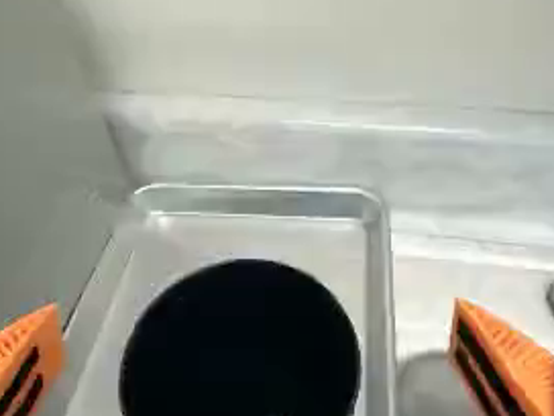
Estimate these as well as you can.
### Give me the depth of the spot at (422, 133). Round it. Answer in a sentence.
The distance from the camera to the spot at (422, 133) is 39 centimeters.

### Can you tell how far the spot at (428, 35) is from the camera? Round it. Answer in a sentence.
Looking through the camera, the spot at (428, 35) is about 35 centimeters away.

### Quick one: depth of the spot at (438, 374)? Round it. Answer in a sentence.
The image puts the spot at (438, 374) at a depth of 35 centimeters.

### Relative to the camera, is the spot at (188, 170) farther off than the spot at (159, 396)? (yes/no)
yes

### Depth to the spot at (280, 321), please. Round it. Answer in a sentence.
From the viewpoint of this photo, the spot at (280, 321) is 22 centimeters away.

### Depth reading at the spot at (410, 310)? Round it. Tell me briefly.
The depth of the spot at (410, 310) is 38 centimeters.

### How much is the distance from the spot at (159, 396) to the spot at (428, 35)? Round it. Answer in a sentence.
Measured in 3D, the distance from the spot at (159, 396) to the spot at (428, 35) is 30 centimeters.

